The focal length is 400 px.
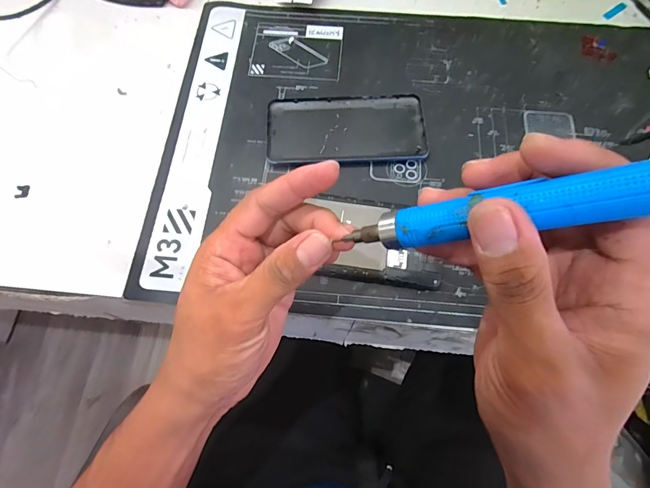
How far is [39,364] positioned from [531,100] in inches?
49.52

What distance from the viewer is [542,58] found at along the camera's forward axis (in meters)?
0.413

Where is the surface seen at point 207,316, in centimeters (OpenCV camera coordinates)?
(-6.2, 3.8, 21.0)

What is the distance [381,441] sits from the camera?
0.527 metres

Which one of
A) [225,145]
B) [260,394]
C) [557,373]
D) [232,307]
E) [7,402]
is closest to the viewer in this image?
[557,373]

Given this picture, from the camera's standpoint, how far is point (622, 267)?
150mm

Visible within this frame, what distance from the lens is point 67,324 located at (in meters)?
1.087

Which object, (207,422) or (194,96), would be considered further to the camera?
(194,96)

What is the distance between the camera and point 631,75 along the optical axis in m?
0.399

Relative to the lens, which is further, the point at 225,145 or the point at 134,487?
the point at 225,145

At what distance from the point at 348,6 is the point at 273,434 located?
48.4cm

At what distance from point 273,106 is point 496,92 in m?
0.222

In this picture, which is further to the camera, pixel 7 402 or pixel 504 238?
pixel 7 402

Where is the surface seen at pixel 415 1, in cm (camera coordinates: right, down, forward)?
(10.2, -27.4, 44.9)

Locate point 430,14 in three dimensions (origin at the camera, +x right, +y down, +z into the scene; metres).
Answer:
(0.117, -0.253, 0.440)

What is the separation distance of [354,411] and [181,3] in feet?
1.816

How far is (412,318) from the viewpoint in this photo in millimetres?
314

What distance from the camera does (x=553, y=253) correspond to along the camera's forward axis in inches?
7.24

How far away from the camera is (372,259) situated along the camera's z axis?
0.321m

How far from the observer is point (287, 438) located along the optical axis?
0.445 m

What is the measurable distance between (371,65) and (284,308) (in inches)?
10.99

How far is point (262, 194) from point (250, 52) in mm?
266

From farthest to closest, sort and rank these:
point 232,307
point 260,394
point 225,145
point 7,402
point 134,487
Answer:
point 7,402 → point 260,394 → point 225,145 → point 134,487 → point 232,307
